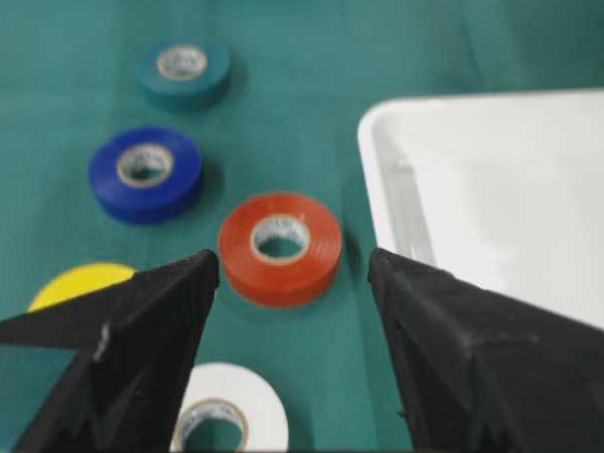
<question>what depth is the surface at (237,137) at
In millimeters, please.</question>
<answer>477 mm</answer>
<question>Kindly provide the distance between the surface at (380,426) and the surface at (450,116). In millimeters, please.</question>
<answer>212 mm</answer>
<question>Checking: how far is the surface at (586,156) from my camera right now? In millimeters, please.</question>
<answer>460 mm</answer>
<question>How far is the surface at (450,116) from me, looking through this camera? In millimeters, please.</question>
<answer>441 mm</answer>
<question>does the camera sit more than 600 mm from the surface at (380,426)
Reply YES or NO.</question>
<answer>NO</answer>
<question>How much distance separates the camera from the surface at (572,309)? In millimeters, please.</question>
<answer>381 mm</answer>
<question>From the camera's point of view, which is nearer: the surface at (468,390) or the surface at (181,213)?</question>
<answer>the surface at (468,390)</answer>
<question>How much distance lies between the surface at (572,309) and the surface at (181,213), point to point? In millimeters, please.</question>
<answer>247 mm</answer>
